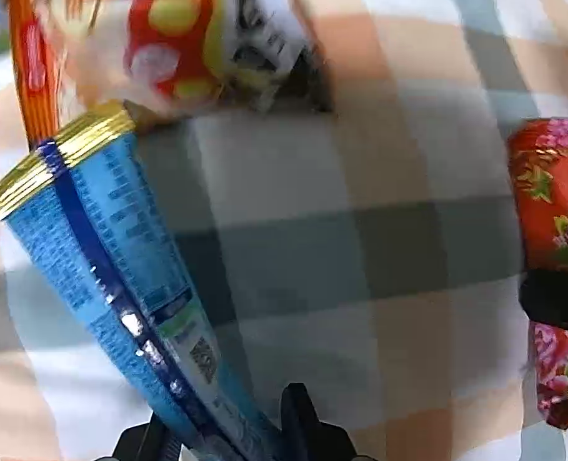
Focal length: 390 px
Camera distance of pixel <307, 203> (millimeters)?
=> 132 millimeters
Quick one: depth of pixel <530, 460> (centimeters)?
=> 14.7 centimeters
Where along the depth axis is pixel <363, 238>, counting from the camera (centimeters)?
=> 13.5 centimeters
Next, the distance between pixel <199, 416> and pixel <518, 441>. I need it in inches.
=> 6.5 inches
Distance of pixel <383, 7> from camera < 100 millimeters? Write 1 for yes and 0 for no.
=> 0
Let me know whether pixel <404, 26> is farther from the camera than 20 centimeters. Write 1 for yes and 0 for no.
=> 0
